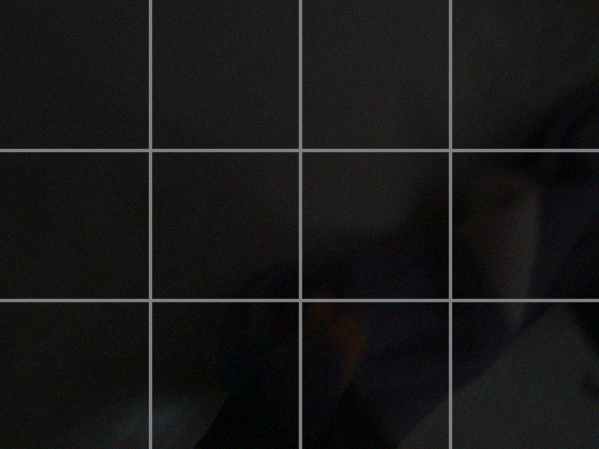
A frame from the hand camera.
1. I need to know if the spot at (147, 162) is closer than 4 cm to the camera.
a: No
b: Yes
a
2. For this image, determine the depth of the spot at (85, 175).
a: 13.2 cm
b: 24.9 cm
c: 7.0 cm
c
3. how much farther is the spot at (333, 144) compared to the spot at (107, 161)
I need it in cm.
2.9 cm.
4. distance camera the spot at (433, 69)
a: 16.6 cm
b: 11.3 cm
b
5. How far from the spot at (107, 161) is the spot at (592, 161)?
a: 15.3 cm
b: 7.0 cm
a
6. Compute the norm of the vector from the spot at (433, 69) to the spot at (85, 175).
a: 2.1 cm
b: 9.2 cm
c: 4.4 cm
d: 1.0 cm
b
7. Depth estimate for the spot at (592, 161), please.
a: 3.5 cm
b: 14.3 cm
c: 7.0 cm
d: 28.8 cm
b
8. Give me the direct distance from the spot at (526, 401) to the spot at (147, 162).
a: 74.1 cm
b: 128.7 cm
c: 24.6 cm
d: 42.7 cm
c
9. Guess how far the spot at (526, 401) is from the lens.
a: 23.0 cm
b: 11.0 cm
a
